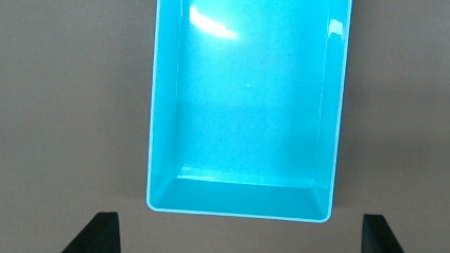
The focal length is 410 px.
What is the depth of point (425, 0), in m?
0.61
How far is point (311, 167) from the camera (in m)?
0.63
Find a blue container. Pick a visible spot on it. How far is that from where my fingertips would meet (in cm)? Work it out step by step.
Where the fingertips would meet: pixel (240, 237), depth ≈ 16.4 cm
Blue container: pixel (253, 39), depth ≈ 61.5 cm
Ahead = object depth − fingertip depth = 61.5 − 16.4 = 45.1 cm
Right of the fingertips ≈ -1.0 cm
Down from the fingertips ≈ -12.5 cm
Total distance = √(ahead² + right² + down²) = √(45.1² + (-1.0)² + (-12.5)²) = 46.8 cm
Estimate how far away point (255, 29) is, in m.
0.61
